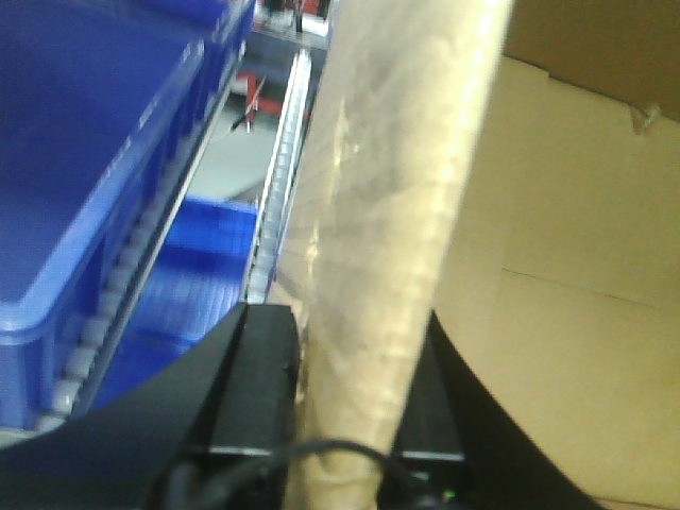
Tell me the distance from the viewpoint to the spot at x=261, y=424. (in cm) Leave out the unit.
7.9
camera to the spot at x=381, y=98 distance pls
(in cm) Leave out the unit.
8.9
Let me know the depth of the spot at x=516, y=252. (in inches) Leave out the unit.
13.3
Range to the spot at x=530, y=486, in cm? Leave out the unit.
6.6
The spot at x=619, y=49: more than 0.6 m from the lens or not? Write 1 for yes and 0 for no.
0
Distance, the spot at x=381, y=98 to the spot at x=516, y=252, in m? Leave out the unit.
0.275
